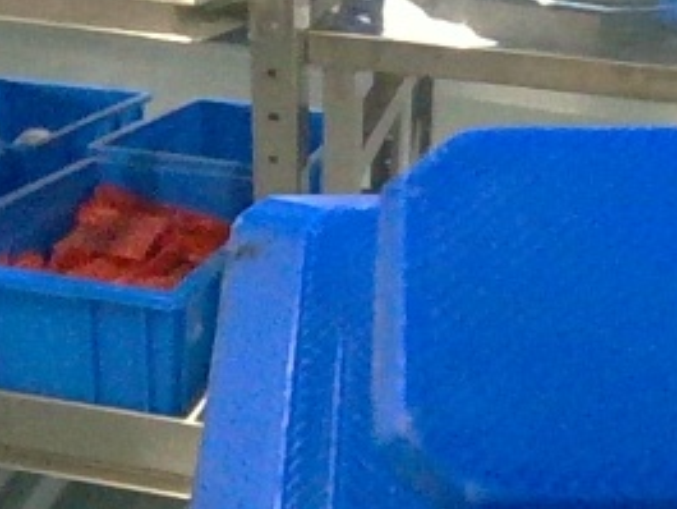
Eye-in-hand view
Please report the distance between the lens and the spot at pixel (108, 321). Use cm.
The spot at pixel (108, 321) sits about 118.1 centimetres away.

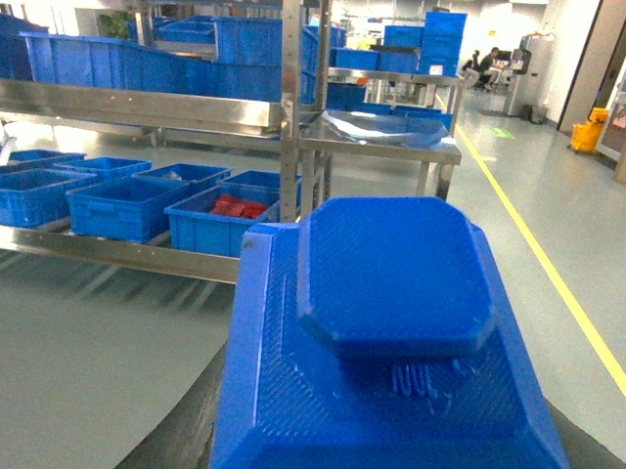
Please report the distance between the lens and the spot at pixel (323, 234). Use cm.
The spot at pixel (323, 234) sits about 6.4 centimetres away.

